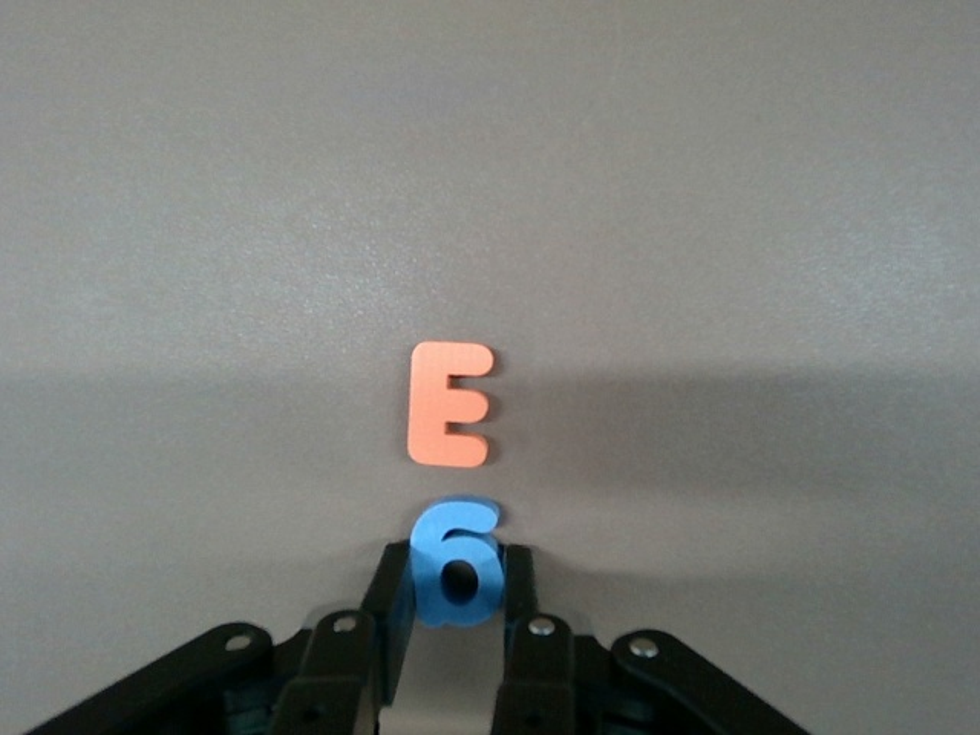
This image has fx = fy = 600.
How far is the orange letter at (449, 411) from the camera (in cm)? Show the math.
Real size ≈ 3.1 cm
Opposite edges: (446, 466), (453, 343)
Size in the image = sqrt((453 - 446)^2 + (466 - 343)^2) = 123 px
Distance = focal length * real size / size in the image = 600 * 3.1 / 123 = 15.1 cm
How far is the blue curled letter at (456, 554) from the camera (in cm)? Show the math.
Real size ≈ 3.3 cm
Opposite edges: (452, 498), (461, 625)
Size in the image = sqrt((461 - 452)^2 + (625 - 498)^2) = 127 px
Distance = focal length * real size / size in the image = 600 * 3.3 / 127 = 15.6 cm
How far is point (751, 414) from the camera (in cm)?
15.3
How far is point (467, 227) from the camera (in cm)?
15.7
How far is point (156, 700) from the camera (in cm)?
9.3
